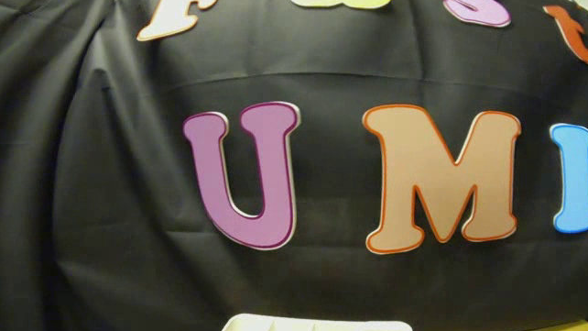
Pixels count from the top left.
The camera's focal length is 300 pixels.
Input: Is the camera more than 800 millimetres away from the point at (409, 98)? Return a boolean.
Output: false
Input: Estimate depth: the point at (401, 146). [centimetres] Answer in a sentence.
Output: In camera coordinates, the point at (401, 146) has a depth of 50 centimetres.
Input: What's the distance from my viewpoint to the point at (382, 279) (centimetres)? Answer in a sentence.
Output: The point at (382, 279) lies at roughly 51 centimetres from the camera.
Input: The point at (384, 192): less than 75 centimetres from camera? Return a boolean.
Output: true
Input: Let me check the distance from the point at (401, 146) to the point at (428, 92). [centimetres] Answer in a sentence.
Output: The point at (401, 146) and the point at (428, 92) sit about 15 centimetres from each other.
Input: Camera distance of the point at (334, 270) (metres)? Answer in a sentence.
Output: The z-distance from the camera to the point at (334, 270) is 0.53 metres.
